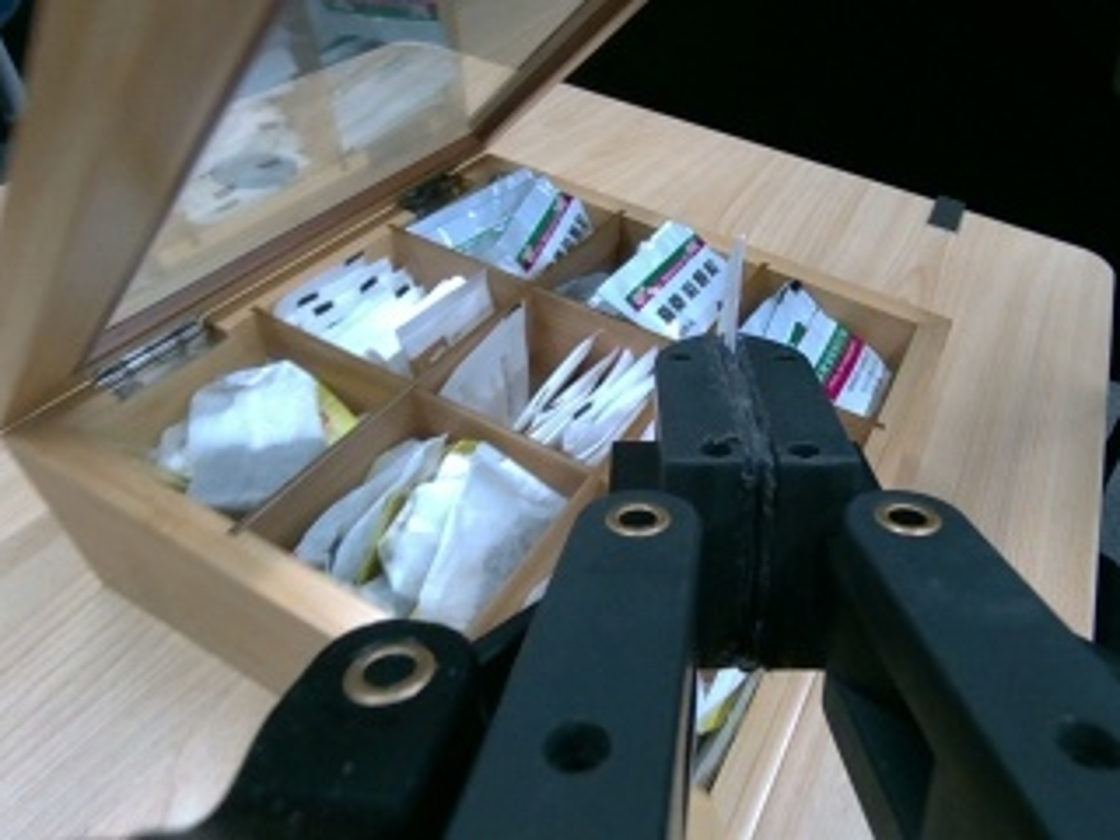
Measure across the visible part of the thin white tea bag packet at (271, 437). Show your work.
True span ≈ 4.0 cm
Edge pixels: (187, 437), (323, 437)
Span in pixels = 323 − 187 = 136 px
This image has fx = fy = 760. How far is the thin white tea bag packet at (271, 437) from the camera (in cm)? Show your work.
Depth = focal length × true span ÷ span in pixels = 760 × 4.0 ÷ 136 = 22.4 cm
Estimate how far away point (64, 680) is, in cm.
23.3
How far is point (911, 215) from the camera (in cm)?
53.6
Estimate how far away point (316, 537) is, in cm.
20.2
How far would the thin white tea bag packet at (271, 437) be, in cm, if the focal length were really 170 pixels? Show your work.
Depth = focal length × true span ÷ span in pixels = 170 × 4.0 ÷ 136 = 5.0 cm
